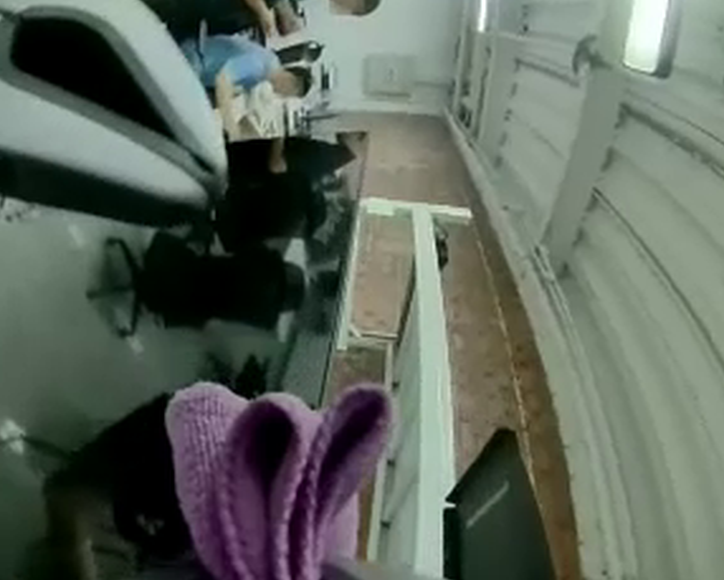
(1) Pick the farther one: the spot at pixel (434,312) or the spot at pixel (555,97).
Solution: The spot at pixel (555,97)
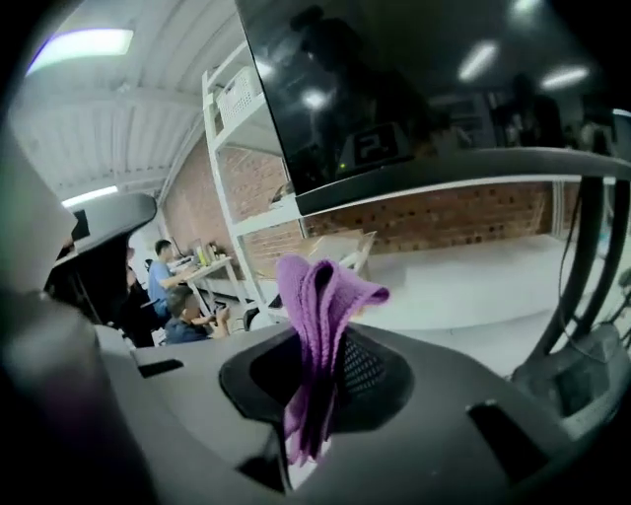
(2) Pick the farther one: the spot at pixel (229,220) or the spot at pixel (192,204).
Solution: The spot at pixel (192,204)
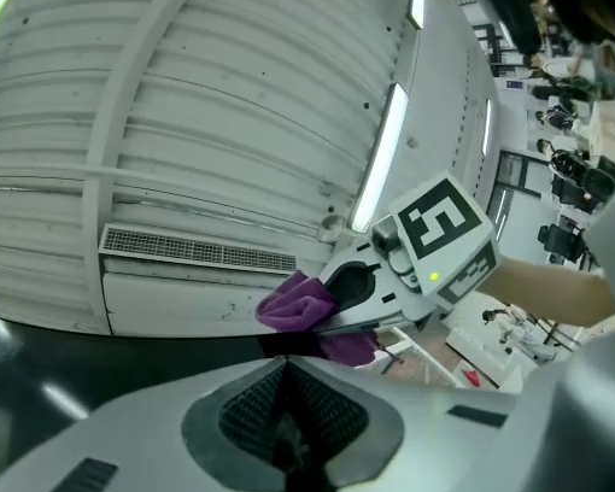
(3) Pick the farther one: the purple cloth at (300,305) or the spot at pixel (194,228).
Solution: The spot at pixel (194,228)
